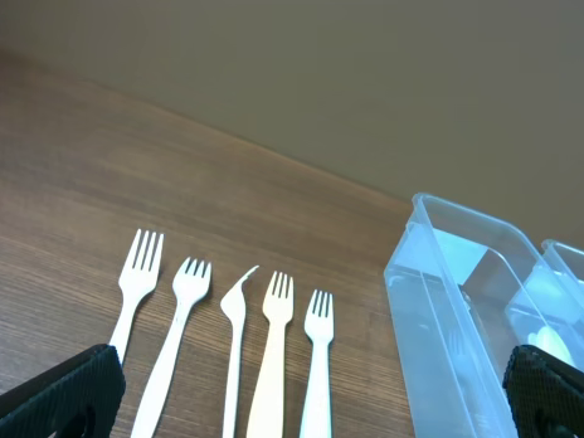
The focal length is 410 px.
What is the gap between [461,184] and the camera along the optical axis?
2.005ft

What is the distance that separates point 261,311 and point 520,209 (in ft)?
1.572

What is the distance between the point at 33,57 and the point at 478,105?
0.637 m

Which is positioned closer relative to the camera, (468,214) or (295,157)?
(468,214)

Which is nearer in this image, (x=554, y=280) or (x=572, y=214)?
(x=554, y=280)

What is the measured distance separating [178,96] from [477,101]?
426mm

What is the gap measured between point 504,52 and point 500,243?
0.853 feet

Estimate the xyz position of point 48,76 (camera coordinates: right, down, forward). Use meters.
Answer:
(-0.332, -0.195, 0.577)

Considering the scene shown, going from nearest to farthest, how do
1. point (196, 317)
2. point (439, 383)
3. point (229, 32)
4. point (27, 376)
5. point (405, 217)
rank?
1. point (27, 376)
2. point (439, 383)
3. point (196, 317)
4. point (229, 32)
5. point (405, 217)

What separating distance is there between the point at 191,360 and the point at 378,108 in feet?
1.402

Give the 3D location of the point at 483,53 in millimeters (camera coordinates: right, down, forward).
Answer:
(249, -215, 512)

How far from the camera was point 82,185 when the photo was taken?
0.405 metres

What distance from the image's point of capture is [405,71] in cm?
54.0

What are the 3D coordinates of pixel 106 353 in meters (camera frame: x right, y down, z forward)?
(-0.041, 0.030, 0.092)

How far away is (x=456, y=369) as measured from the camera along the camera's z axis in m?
0.257

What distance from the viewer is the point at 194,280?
0.337 metres

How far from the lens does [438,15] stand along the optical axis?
1.638 feet

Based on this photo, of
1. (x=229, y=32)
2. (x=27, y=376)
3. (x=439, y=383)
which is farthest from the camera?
(x=229, y=32)

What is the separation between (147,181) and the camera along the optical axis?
44.8 cm

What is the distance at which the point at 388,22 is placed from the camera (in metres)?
0.513

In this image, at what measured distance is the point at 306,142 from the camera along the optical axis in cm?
61.5

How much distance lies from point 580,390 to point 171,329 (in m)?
0.275

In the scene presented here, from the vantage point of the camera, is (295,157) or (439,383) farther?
(295,157)
